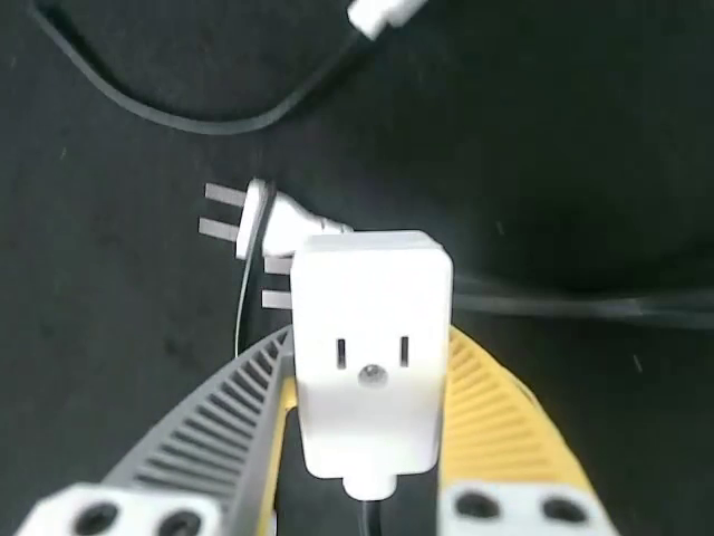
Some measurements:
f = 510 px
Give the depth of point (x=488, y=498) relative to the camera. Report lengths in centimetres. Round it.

about 7 cm

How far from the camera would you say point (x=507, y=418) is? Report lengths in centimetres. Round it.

about 9 cm

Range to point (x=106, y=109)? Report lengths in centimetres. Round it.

about 17 cm

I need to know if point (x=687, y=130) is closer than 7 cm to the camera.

no

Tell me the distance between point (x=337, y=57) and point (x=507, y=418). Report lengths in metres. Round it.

about 0.12 m

